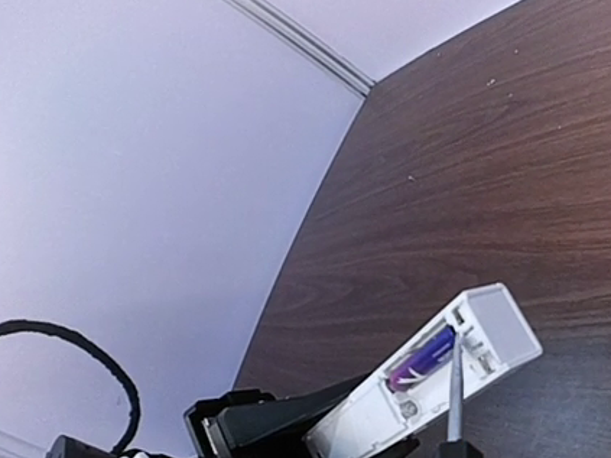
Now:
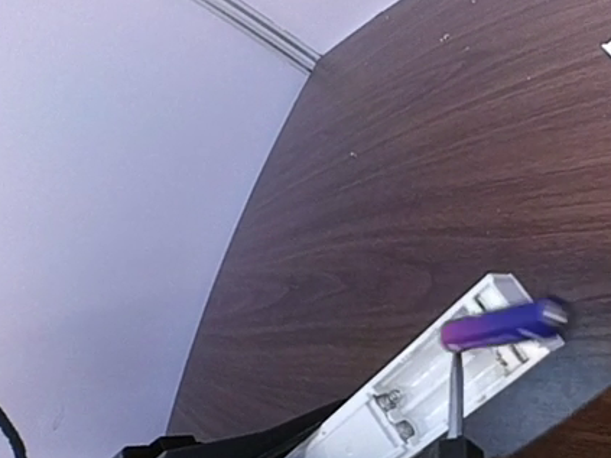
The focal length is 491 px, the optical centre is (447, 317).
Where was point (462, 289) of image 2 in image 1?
hidden
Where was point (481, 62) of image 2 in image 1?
[522, 109]
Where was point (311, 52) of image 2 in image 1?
[365, 78]
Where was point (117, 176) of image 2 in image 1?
[190, 181]
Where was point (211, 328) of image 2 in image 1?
[273, 321]
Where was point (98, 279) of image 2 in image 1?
[170, 272]
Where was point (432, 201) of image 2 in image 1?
[480, 222]
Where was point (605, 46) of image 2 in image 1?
out of view
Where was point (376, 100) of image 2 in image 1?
[430, 132]
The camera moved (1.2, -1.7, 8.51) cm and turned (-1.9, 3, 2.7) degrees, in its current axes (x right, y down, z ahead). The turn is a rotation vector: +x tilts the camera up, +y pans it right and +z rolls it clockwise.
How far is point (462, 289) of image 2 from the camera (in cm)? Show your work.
Match in image 1: hidden, so can't triangulate
Depth ≈ 25.9 cm
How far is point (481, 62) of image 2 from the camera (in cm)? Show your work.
Match in image 1: (522, 109)
Lens distortion: too large to triangulate
Depth ≈ 33.9 cm
